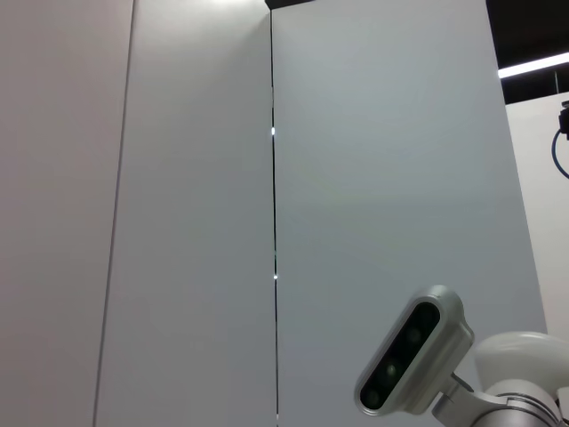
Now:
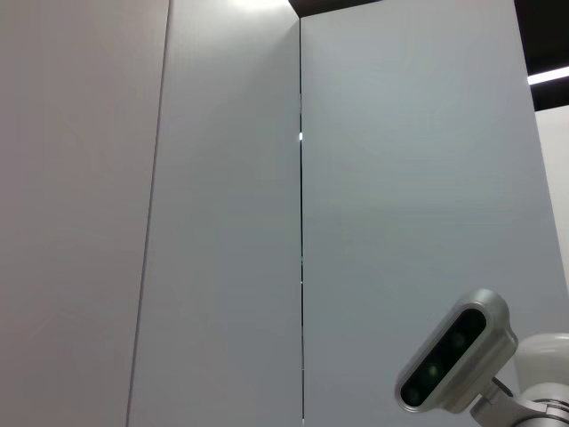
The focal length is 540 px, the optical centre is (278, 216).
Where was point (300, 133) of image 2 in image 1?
[273, 128]
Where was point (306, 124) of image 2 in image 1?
[278, 118]
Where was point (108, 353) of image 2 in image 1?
[72, 355]
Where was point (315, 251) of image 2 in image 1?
[288, 246]
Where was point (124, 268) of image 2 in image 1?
[88, 267]
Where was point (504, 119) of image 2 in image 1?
[474, 112]
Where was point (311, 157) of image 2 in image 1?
[284, 151]
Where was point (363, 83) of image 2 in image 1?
[335, 76]
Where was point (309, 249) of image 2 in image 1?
[283, 244]
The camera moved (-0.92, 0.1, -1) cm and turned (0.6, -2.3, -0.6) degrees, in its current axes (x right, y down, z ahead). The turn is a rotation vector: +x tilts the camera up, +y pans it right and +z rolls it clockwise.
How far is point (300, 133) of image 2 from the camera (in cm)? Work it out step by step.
In image 1: (273, 128)
Lens distortion: small
With the camera's turn undone = (273, 128) rotated by (-0.6, 2.3, 0.6) degrees = (296, 134)
Disparity in x = 296 - 300 = -4 px, too small to triangulate
Depth by eye ≈ 104.9 cm
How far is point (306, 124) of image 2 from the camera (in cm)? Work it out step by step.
In image 1: (278, 118)
Lens distortion: small
With the camera's turn undone = (278, 118) rotated by (-0.6, 2.3, 0.6) degrees = (301, 124)
Disparity in x = 301 - 306 = -5 px, too small to triangulate
Depth by eye ≈ 104.9 cm
